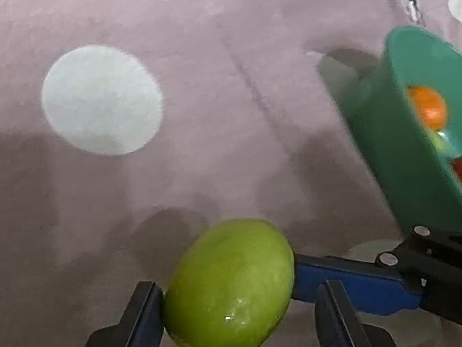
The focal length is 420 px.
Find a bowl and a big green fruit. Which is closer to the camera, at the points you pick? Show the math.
Bowl: pixel (407, 157), depth: about 21.5 cm
Big green fruit: pixel (229, 290), depth: about 10.8 cm
Compare the depths: 10.8 < 21.5
Closer to the camera: big green fruit
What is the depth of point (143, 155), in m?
0.210
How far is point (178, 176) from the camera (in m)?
0.212
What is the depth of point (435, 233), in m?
0.161
